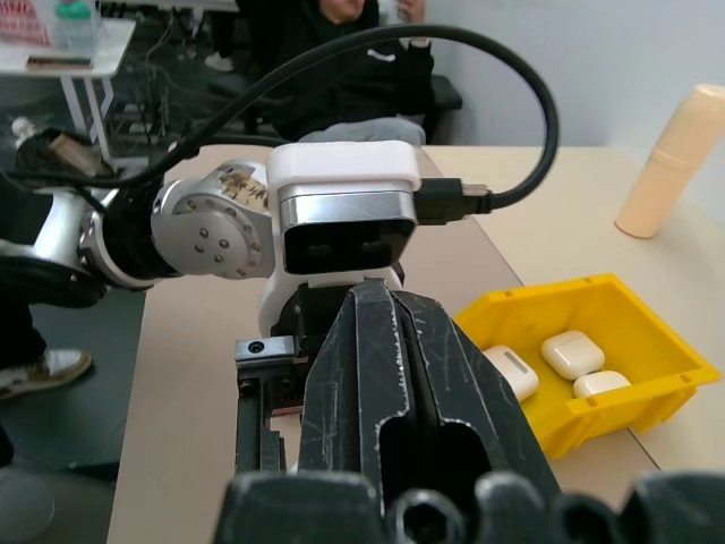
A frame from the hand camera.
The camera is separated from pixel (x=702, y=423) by 14 inches.
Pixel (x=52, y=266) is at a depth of 10 inches.
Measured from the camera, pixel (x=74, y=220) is 11 inches away.
